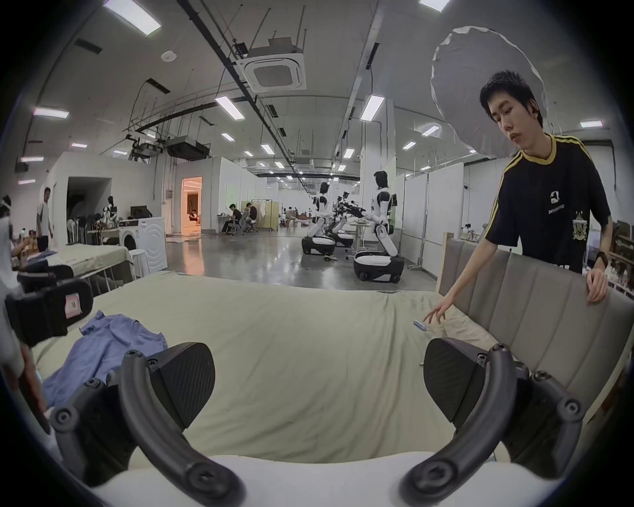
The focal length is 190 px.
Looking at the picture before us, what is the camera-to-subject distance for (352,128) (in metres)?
6.344

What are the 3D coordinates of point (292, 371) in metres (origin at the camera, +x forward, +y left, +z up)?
(0.445, 0.066, -0.319)

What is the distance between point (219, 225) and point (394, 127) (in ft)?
24.314

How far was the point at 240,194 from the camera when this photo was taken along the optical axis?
7.545 metres

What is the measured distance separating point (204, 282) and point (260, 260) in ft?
8.389

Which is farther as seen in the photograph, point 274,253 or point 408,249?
point 274,253

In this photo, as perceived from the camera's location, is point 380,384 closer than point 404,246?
Yes

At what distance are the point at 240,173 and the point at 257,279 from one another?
22.649 ft

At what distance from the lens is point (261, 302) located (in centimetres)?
84.3

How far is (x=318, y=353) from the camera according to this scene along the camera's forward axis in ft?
1.738

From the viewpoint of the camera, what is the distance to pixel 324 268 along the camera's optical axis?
3.151 meters

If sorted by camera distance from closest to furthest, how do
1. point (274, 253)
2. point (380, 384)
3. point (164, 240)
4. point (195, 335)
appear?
point (380, 384)
point (195, 335)
point (164, 240)
point (274, 253)

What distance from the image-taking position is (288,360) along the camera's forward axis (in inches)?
19.15

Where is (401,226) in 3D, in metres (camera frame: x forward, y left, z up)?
(3.897, -1.891, 0.612)

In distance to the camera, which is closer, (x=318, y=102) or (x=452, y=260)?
(x=452, y=260)

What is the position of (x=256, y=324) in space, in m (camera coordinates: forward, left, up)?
(0.652, 0.229, -0.267)

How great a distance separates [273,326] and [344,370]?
1.044ft

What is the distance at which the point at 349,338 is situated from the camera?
0.611m

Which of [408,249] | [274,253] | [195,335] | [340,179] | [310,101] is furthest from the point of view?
[340,179]

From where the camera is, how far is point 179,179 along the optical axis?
20.077 feet

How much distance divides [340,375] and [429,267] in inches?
120.26

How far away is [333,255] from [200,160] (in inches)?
261.56

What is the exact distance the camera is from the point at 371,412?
313 mm
